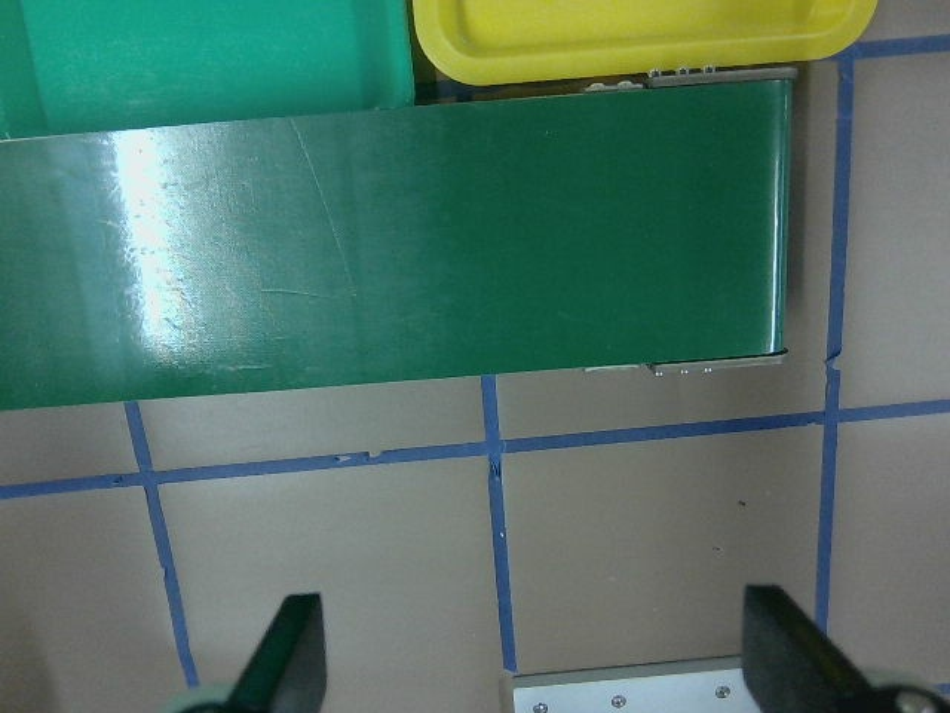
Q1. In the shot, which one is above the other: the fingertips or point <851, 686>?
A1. The fingertips

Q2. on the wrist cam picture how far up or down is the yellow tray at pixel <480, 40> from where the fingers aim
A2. 8.6 inches up

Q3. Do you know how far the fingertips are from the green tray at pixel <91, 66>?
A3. 16.8 inches

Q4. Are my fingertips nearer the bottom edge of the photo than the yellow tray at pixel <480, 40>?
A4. Yes

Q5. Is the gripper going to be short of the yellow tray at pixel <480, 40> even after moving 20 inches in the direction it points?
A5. No

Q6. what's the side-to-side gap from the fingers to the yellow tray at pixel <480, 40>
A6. 0.5 inches left

